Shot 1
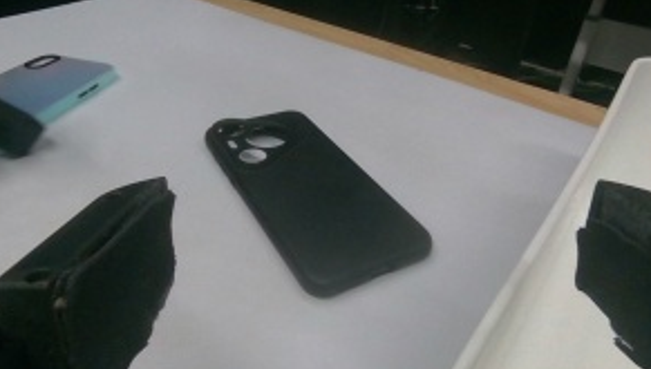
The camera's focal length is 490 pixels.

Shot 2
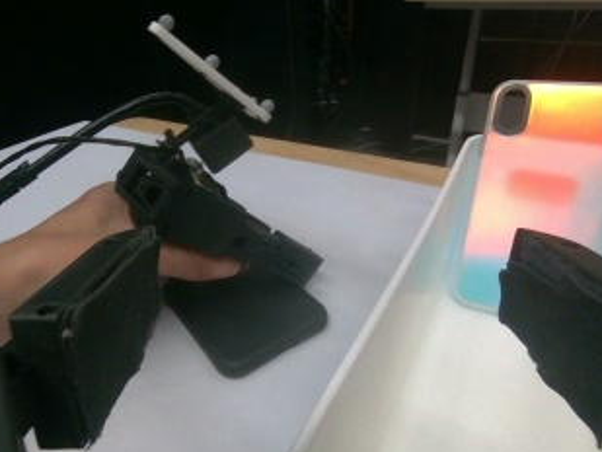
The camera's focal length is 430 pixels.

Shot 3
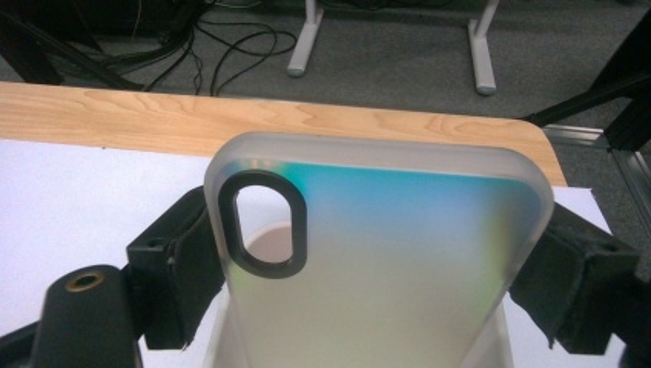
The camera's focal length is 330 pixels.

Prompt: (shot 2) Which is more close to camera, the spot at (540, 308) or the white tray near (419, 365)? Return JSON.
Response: {"estimate": "spot at (540, 308)"}

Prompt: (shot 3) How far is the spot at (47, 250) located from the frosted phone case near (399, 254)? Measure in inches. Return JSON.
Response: {"estimate_in": 10.5}

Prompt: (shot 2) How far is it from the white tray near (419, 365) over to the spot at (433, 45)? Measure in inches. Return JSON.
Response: {"estimate_in": 73.3}

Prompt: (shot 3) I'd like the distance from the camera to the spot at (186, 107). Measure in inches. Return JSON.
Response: {"estimate_in": 13.7}

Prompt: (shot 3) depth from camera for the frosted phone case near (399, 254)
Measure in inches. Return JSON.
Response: {"estimate_in": 2.8}

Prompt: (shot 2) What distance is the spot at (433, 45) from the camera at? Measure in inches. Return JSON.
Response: {"estimate_in": 71.6}

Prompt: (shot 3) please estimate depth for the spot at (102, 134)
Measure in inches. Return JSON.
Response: {"estimate_in": 12.8}

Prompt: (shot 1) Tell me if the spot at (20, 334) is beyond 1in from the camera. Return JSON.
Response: {"estimate": true}

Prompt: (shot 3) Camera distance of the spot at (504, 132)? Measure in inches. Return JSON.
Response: {"estimate_in": 12.8}

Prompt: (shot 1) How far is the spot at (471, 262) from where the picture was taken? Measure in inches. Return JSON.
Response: {"estimate_in": 10.3}

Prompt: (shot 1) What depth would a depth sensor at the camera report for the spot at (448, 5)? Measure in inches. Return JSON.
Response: {"estimate_in": 78.1}

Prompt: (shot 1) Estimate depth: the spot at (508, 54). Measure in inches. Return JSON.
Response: {"estimate_in": 68.2}

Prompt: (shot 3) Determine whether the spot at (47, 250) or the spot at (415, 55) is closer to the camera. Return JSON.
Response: {"estimate": "spot at (47, 250)"}

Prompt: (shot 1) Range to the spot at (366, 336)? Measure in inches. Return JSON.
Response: {"estimate_in": 8.6}

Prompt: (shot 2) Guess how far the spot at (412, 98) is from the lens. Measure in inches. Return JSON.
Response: {"estimate_in": 66.4}

